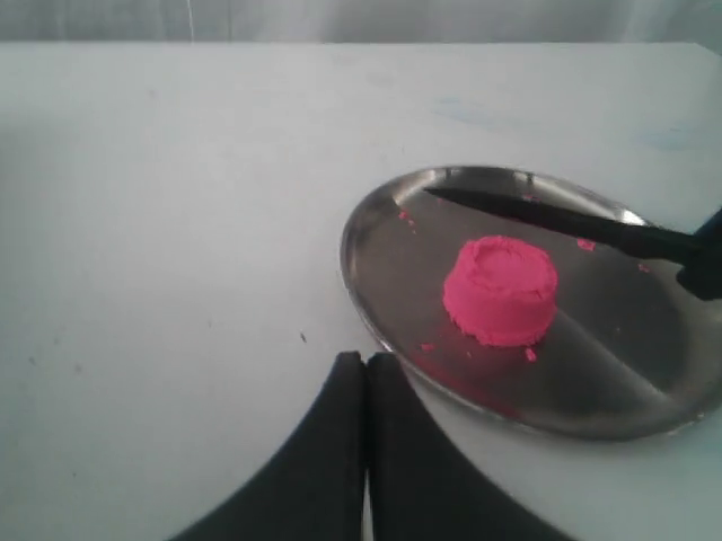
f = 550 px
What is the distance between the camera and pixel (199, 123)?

20.9 inches.

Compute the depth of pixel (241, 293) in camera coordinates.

13.7 inches.

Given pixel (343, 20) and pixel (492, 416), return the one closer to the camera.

Pixel (492, 416).

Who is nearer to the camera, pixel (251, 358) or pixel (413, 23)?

Pixel (251, 358).

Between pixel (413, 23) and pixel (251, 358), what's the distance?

24.3 inches.

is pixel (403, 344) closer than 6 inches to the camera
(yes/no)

No.

